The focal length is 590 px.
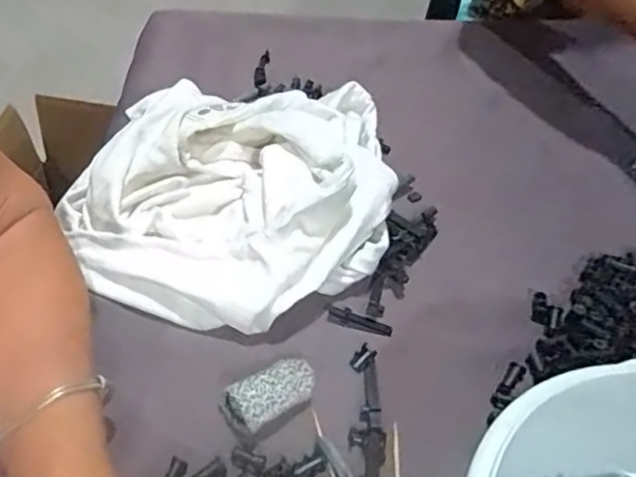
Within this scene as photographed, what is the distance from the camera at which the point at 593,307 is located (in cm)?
34.9

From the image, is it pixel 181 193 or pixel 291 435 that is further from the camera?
pixel 181 193

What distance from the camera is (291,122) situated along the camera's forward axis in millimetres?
358

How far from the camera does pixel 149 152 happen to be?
35.8 centimetres

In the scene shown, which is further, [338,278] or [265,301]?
[338,278]

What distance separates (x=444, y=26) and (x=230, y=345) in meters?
0.365

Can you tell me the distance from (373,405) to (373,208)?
0.358ft

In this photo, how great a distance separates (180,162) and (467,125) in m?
0.252

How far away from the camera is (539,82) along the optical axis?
50.2 centimetres

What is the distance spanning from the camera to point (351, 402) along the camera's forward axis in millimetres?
312

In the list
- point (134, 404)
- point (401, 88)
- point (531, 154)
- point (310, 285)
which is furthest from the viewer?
point (401, 88)

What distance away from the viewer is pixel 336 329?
13.37 inches

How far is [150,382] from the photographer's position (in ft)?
1.002

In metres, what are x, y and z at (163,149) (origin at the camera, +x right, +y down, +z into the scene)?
(-0.097, -0.056, 0.357)

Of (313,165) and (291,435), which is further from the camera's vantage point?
(313,165)

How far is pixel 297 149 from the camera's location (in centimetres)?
35.3

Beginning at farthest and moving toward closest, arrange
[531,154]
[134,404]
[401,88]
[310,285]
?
[401,88], [531,154], [310,285], [134,404]

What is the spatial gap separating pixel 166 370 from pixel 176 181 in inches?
4.63

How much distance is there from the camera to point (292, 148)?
1.160 ft

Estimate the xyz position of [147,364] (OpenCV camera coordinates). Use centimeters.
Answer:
(-9.3, 6.7, 31.3)

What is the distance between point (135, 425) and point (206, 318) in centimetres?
6.8

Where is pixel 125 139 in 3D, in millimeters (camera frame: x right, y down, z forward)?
(-127, -65, 371)

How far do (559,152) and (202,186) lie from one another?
270mm
